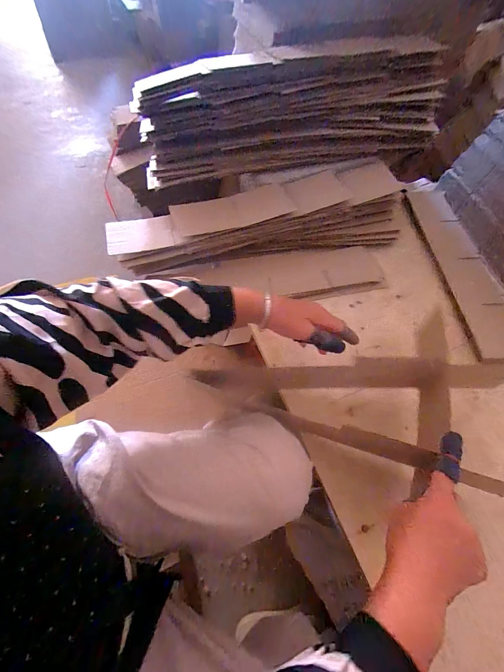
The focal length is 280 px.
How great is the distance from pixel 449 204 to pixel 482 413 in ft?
1.775

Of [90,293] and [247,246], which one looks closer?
[90,293]

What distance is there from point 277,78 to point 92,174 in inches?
58.32

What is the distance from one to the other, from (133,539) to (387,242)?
2.483ft

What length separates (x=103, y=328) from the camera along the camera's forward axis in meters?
0.319

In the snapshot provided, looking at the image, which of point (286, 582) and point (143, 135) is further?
point (286, 582)

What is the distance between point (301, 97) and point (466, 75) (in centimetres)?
67.1

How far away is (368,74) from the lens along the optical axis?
60.2cm

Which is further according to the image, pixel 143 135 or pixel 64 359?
pixel 143 135

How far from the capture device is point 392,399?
484mm

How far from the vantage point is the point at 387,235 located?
678 mm

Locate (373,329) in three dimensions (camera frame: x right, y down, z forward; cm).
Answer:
(24.8, -1.3, 56.9)

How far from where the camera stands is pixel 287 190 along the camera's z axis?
62.5 cm

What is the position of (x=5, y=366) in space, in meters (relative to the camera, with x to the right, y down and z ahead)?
(-0.198, 0.024, 0.223)

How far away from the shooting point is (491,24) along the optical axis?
72.7 centimetres

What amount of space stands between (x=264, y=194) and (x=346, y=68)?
0.974 ft

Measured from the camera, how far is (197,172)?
1.953 feet

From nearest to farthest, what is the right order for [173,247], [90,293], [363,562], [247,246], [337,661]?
1. [337,661]
2. [90,293]
3. [363,562]
4. [173,247]
5. [247,246]

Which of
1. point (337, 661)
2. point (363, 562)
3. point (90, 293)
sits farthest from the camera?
point (363, 562)

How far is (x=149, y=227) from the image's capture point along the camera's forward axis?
0.574 meters

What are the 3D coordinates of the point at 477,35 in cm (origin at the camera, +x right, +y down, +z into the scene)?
(59.9, -79.8, 74.0)

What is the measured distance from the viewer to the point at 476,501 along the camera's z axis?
0.437m

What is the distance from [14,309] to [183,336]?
16.3 centimetres
